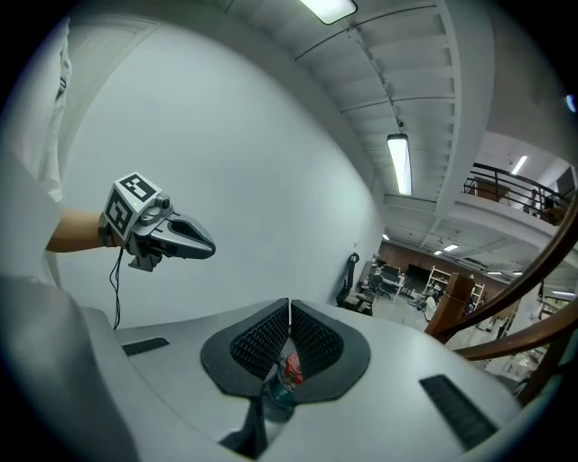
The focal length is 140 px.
Q: Find the distance between pixel [366, 226] and pixel [282, 178]. Answer in centimetres. Return JSON.
A: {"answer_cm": 191}
Q: Which sits closer to the camera, pixel [277, 193] or pixel [366, 226], in this frame? Return JSON.
A: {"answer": "pixel [277, 193]"}
Q: Can you see whether pixel [325, 301] or pixel [395, 202] is farther from the camera? Return JSON.
A: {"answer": "pixel [395, 202]"}
Q: Assess if pixel [282, 178] is at a larger distance from the camera than pixel [229, 234]. Return JSON.
A: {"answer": true}
Q: For this image, determine the depth of pixel [180, 142]. Answer in centimetres. Return JSON.
A: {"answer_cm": 48}
